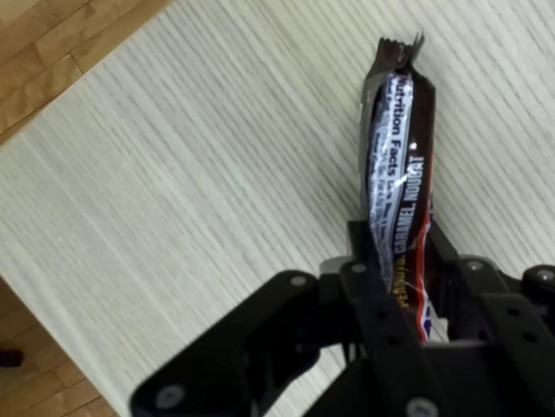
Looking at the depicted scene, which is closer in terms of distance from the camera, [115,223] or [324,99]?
[324,99]

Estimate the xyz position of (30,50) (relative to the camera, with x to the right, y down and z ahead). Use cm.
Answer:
(-52.7, -34.0, 95.9)

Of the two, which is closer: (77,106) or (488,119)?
(488,119)

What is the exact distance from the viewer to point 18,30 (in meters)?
0.954

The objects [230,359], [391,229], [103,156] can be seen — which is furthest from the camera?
[103,156]

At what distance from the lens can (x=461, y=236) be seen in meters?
0.169

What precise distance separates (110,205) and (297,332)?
0.113m

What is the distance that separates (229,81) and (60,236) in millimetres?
103

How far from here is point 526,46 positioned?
15.0cm

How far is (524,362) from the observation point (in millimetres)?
76

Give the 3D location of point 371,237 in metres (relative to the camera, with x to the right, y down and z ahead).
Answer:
(0.032, 0.010, 0.143)

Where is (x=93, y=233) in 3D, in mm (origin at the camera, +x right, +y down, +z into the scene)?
(-81, 11, 195)

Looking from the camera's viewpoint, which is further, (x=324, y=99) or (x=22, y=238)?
(x=22, y=238)

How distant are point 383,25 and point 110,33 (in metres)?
0.908

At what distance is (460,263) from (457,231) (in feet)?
0.159

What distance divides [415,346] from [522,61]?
126mm

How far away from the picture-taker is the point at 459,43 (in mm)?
154

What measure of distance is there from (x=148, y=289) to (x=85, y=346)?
0.143ft

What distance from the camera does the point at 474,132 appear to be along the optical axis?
0.160 metres

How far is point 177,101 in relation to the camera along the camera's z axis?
0.177m

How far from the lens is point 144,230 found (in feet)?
0.627

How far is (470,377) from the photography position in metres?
0.082

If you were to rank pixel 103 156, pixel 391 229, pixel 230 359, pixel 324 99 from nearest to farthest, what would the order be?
pixel 230 359, pixel 391 229, pixel 324 99, pixel 103 156
